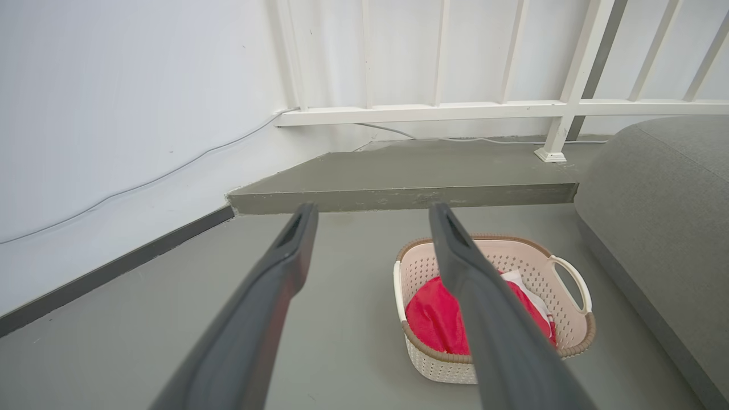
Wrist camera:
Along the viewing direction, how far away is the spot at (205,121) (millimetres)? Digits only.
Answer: 675
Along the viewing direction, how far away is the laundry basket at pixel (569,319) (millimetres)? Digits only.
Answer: 426
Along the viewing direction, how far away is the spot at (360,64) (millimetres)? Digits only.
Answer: 933
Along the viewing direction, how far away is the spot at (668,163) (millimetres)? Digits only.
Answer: 428
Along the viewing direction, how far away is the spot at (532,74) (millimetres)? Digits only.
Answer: 941
